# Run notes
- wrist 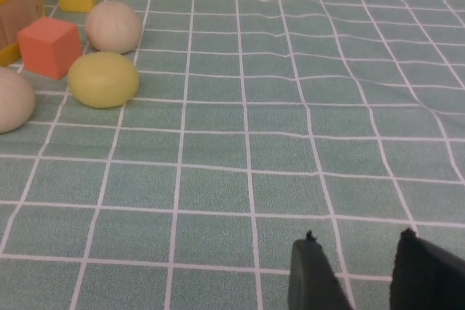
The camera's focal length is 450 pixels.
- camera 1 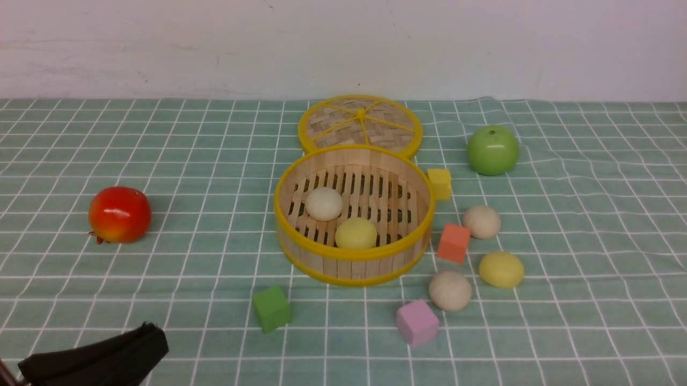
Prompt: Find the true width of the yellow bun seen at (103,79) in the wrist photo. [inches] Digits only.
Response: 2.2

